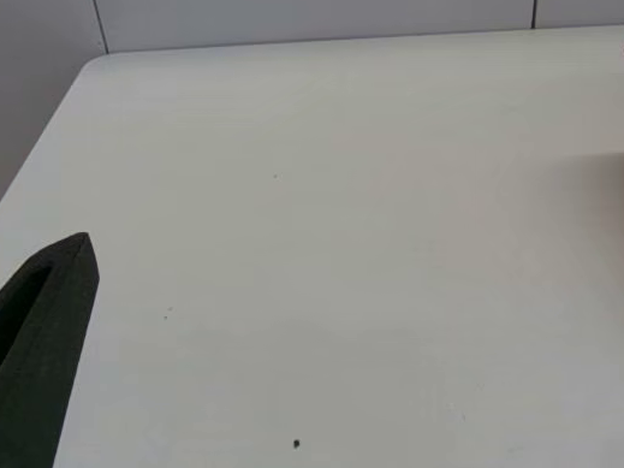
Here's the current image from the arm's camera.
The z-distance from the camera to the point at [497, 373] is 38.5cm.
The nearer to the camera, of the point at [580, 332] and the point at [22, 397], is the point at [22, 397].
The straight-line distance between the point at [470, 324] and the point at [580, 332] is 5.8cm.
